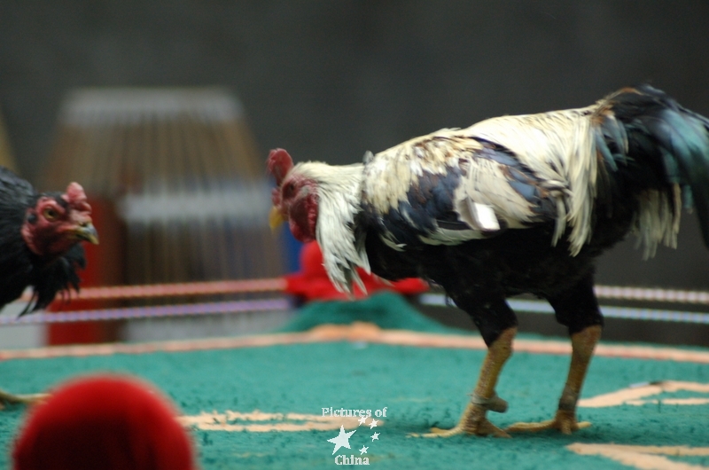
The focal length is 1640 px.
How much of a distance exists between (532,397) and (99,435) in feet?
13.1

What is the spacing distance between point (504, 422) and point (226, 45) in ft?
30.5

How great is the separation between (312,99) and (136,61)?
5.23 feet

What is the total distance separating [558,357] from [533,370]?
790 millimetres

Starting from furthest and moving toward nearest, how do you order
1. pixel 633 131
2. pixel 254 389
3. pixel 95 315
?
1. pixel 95 315
2. pixel 254 389
3. pixel 633 131

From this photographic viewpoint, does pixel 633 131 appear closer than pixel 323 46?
Yes

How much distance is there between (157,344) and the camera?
1048 cm

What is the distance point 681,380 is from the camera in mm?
7680

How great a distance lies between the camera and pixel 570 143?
4.91 meters

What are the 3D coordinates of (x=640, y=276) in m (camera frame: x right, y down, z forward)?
(2.09, 0.30, 11.98)

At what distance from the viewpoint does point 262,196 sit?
13.1 metres

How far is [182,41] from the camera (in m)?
14.6

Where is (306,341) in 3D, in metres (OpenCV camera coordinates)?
(-0.31, 0.68, 10.42)

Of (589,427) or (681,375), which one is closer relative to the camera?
(589,427)

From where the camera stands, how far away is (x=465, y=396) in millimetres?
6898

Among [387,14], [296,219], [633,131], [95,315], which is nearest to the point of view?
[633,131]

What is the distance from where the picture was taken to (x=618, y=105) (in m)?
4.86

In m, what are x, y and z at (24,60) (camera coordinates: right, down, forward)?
(-2.82, -1.49, 14.02)

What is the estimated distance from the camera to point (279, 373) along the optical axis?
329 inches

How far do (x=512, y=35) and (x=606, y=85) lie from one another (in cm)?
122

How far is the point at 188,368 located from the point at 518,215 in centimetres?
440

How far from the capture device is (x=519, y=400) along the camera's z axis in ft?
22.1

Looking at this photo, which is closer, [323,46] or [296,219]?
[296,219]
